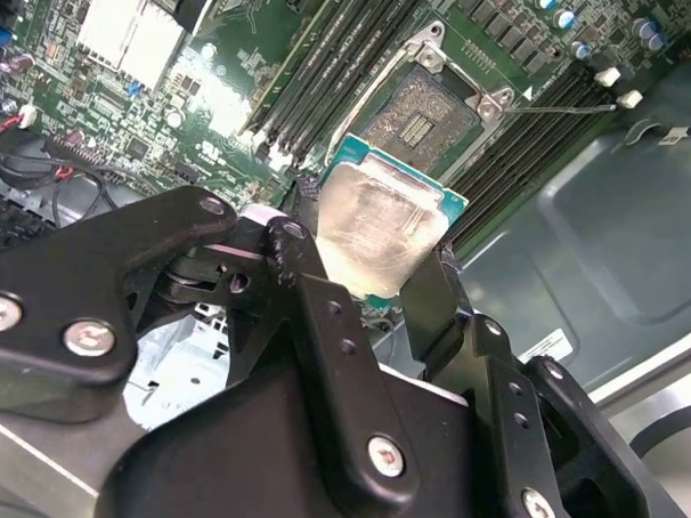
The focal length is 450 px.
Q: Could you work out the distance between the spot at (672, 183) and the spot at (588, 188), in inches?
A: Estimated: 1.9 inches.
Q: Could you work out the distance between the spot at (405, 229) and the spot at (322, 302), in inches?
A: Estimated: 2.6 inches.
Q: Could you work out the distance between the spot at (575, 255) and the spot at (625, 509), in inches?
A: Estimated: 7.3 inches.
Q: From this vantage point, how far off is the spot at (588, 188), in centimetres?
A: 26.7 centimetres, roughly.
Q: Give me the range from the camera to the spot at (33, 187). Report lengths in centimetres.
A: Close to 27.6 centimetres.
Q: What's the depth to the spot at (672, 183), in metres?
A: It's 0.222 metres away.
